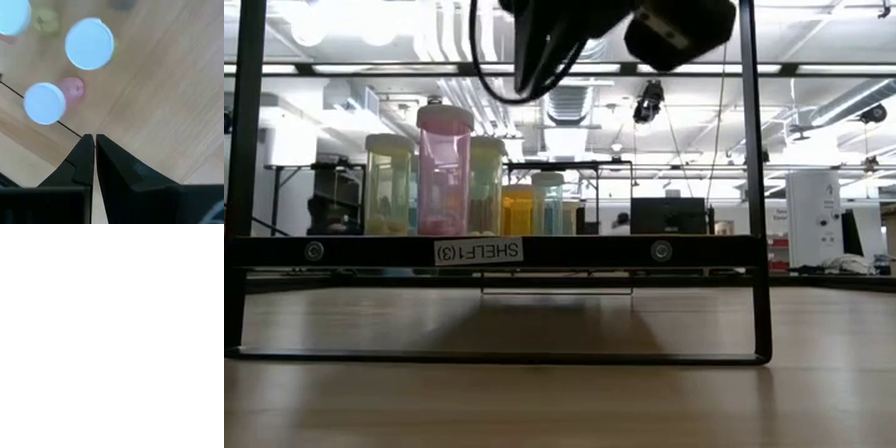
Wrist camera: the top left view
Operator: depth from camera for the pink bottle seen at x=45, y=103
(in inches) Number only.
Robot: 4.7
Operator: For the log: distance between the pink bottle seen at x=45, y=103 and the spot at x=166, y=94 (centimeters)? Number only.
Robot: 9.8
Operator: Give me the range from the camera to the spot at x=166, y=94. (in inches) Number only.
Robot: 6.8
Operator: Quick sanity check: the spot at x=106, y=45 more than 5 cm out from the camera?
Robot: yes
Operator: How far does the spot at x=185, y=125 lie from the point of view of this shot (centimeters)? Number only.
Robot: 17.8
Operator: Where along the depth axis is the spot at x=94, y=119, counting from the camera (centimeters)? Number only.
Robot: 18.6
